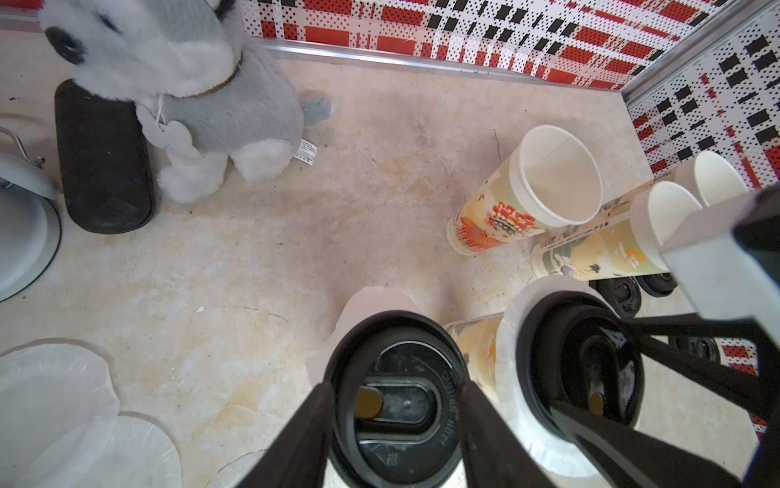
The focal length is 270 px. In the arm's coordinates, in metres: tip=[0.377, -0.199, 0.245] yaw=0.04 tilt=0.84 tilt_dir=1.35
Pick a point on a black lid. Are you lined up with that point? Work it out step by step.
Black lid: at (396, 356)
Going straight down, the gripper lands at: (368, 380)
Offset right in the image ≈ 0.015 m
Offset up in the image ≈ 0.010 m
Image right, in the arm's axes = (cos(yaw), sin(yaw)) = (cos(0.04), sin(0.04)) = (0.999, 0.040)
Image up, in the arm's axes = (-sin(yaw), cos(yaw)) = (-0.040, 0.999)
Move = offset right · image right + offset up · image up = 0.015 · (0.999, 0.040) + 0.010 · (-0.040, 0.999) = (0.015, 0.011) m
Goal = tip + move = (0.377, -0.199) + (0.015, 0.011) = (0.392, -0.188) m
Distance to move = √(0.015² + 0.011²) = 0.019 m
Lined up (within 0.02 m)? 0.019 < 0.02, so yes
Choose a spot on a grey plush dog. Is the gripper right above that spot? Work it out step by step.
Grey plush dog: at (169, 55)
Going straight down, the gripper lands at: (368, 380)
Offset right in the image ≈ -0.134 m
Offset up in the image ≈ 0.181 m
Image right, in the arm's axes = (cos(yaw), sin(yaw)) = (cos(0.04), sin(0.04)) = (0.999, 0.040)
Image up, in the arm's axes = (-sin(yaw), cos(yaw)) = (-0.040, 0.999)
Move = offset right · image right + offset up · image up = -0.134 · (0.999, 0.040) + 0.181 · (-0.040, 0.999) = (-0.141, 0.175) m
Goal = tip + move = (0.377, -0.199) + (-0.141, 0.175) = (0.236, -0.024) m
Distance to move = √((-0.141)² + 0.175²) = 0.225 m
Lined up (within 0.02 m)? 0.225 ≥ 0.02, so no
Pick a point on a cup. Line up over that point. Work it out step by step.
Cup: at (499, 209)
Going straight down, the gripper lands at: (368, 380)
Offset right in the image ≈ 0.138 m
Offset up in the image ≈ 0.133 m
Image right, in the arm's axes = (cos(yaw), sin(yaw)) = (cos(0.04), sin(0.04)) = (0.999, 0.040)
Image up, in the arm's axes = (-sin(yaw), cos(yaw)) = (-0.040, 0.999)
Move = offset right · image right + offset up · image up = 0.138 · (0.999, 0.040) + 0.133 · (-0.040, 0.999) = (0.133, 0.138) m
Goal = tip + move = (0.377, -0.199) + (0.133, 0.138) = (0.510, -0.061) m
Distance to move = √(0.133² + 0.138²) = 0.192 m
Lined up before the move (within 0.02 m)? 0.192 ≥ 0.02, so no
